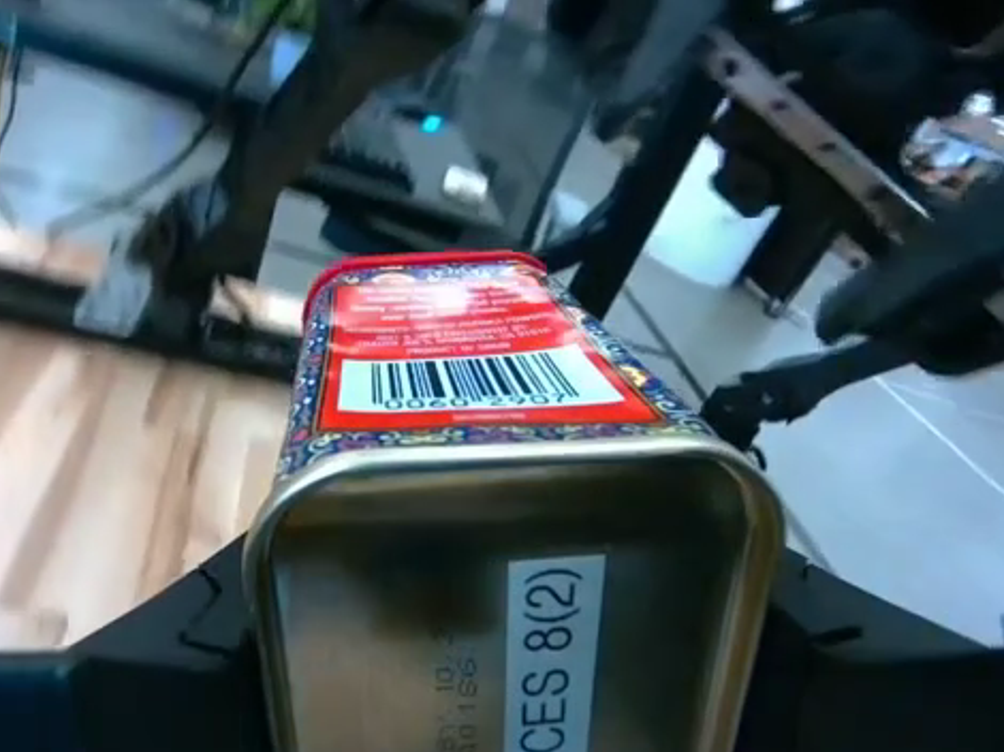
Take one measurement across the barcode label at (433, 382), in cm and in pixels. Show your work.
Actual size ≈ 2.9 cm
Endpoints: (339, 388), (602, 373)
Size in the image = √((602 - 339)² + (388 - 373)²) = 263 px
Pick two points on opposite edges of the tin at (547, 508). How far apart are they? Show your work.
Actual size ≈ 4.6 cm
Endpoints: (263, 508), (780, 508)
Size in the image = 780 - 263 = 517 px
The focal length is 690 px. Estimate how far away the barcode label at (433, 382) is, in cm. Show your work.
Depth = focal length · actual size / size in the image = 690 · 2.9 / 263 = 7.6 cm
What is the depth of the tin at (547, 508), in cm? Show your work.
Depth = focal length · actual size / size in the image = 690 · 4.6 / 517 = 6.1 cm
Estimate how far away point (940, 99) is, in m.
0.20
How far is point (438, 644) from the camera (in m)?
0.06
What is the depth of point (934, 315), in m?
0.19
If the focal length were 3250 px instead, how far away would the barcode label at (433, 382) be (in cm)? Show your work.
Depth = focal length · actual size / size in the image = 3250 · 2.9 / 263 = 35.8 cm
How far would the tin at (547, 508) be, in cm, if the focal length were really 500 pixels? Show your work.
Depth = focal length · actual size / size in the image = 500 · 4.6 / 517 = 4.4 cm
